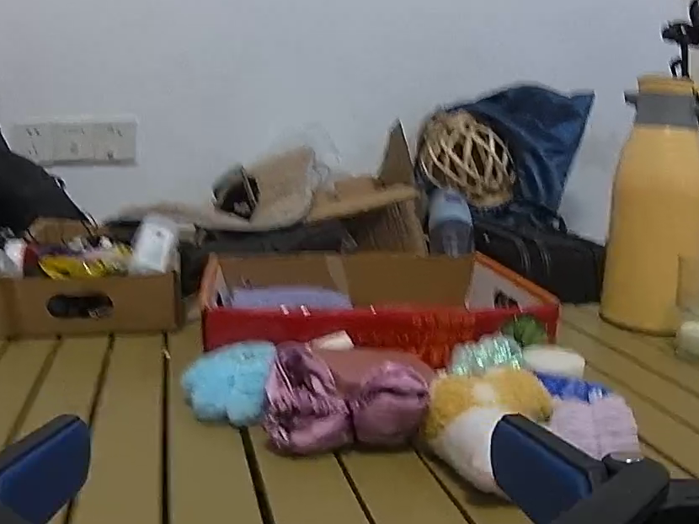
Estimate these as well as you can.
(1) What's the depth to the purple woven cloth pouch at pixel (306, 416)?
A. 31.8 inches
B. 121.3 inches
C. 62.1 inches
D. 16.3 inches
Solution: D
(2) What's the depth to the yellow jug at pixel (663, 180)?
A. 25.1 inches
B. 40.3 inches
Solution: A
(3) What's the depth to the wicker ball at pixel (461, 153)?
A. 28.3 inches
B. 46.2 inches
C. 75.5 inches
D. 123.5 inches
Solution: B
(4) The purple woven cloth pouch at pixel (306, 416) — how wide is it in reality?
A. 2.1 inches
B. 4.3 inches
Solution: A
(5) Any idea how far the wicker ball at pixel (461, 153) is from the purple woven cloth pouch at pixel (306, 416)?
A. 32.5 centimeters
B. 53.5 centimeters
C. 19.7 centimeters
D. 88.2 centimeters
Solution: D
